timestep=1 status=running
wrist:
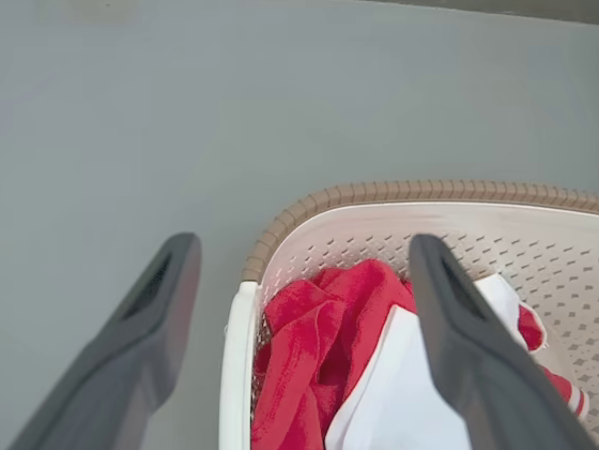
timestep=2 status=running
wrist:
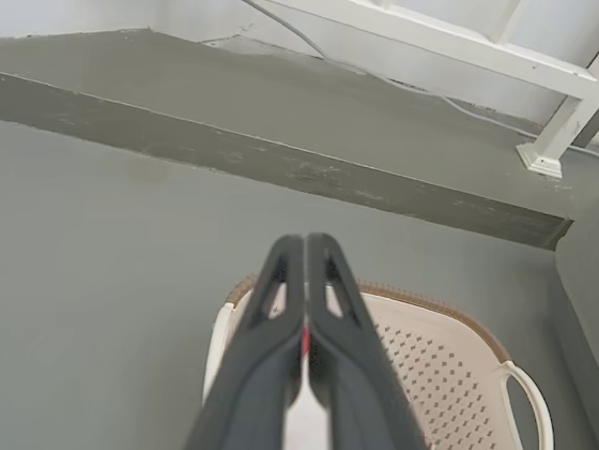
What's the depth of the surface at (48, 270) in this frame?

About 22.8 inches.

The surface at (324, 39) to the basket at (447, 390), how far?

About 27.5 inches.

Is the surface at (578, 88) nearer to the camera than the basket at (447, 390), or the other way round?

The basket at (447, 390).

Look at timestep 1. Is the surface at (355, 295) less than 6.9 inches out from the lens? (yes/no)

No.

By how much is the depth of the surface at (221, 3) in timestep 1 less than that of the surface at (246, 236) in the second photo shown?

8.4 inches.

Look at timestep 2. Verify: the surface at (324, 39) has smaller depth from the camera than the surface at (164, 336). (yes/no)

No.

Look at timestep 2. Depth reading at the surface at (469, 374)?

About 20.9 inches.

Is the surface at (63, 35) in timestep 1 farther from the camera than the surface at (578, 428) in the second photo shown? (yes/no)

No.

